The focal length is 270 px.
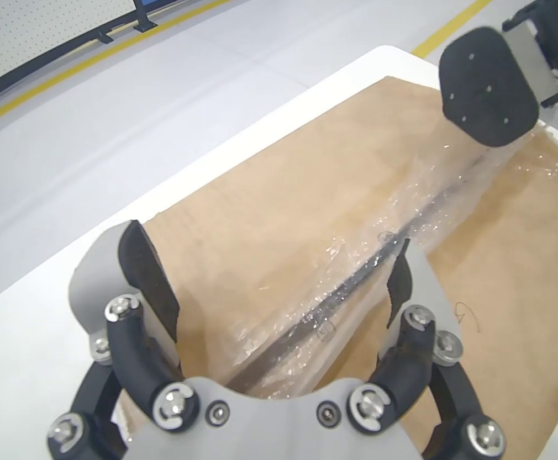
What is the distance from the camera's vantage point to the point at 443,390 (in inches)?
2.94

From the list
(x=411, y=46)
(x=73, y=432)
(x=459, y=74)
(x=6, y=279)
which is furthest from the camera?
(x=411, y=46)

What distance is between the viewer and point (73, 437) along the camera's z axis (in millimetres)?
60

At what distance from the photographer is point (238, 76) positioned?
5.188ft

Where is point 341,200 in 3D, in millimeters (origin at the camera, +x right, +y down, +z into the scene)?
(42, -20, 179)

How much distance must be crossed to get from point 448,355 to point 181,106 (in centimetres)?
167.3

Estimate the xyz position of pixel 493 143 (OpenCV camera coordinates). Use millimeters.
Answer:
(113, -46, 136)

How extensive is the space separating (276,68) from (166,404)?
188.6 cm

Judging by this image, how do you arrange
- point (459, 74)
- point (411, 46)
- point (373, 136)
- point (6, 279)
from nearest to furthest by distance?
point (459, 74) → point (373, 136) → point (6, 279) → point (411, 46)

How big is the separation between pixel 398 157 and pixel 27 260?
4.569ft

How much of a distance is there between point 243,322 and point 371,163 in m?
0.143

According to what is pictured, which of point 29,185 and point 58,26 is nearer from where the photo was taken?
point 29,185

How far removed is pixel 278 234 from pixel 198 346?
3.04 inches

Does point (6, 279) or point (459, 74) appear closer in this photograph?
point (459, 74)

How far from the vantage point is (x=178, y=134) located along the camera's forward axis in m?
1.350

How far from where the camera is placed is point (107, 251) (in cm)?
8.1

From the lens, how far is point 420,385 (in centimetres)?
6.7

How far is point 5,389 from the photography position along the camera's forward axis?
26.4 cm

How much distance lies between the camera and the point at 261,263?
155mm

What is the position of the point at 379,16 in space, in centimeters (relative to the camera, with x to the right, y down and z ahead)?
(76.2, -162.8, 193.9)

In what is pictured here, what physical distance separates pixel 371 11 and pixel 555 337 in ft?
8.575

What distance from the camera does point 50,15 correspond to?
145.1 centimetres
